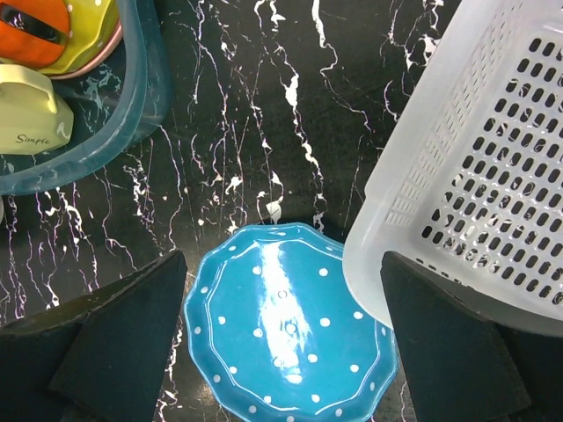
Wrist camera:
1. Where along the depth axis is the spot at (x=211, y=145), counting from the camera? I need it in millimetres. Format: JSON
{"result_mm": 340}
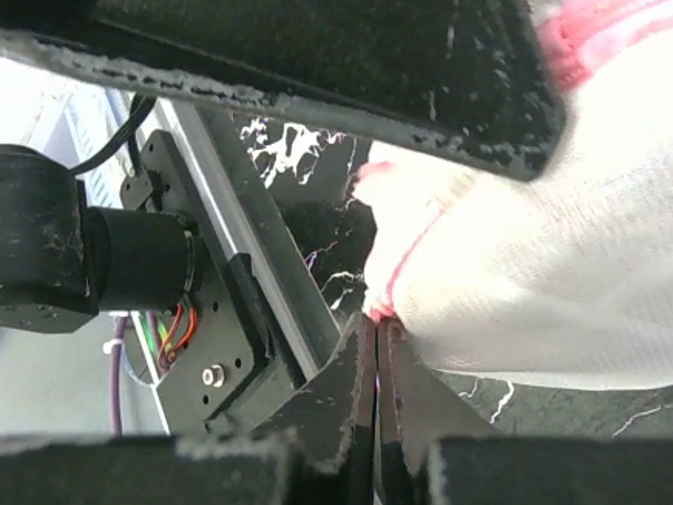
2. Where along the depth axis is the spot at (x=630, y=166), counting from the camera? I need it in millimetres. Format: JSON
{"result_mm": 87}
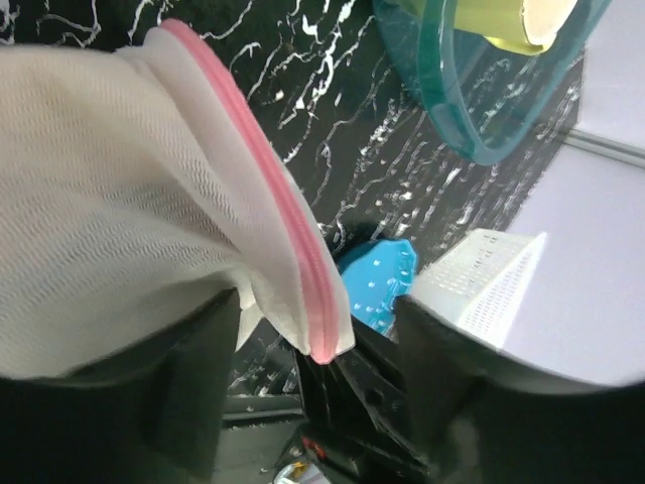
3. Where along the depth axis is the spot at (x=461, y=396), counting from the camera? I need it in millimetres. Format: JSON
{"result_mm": 70}
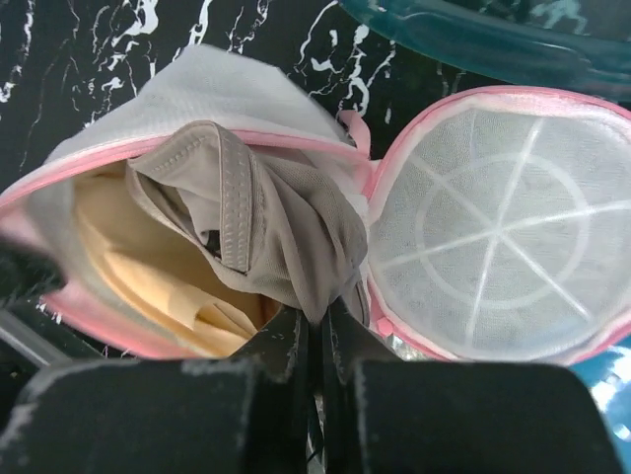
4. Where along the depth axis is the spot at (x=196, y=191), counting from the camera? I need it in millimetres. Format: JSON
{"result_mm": 115}
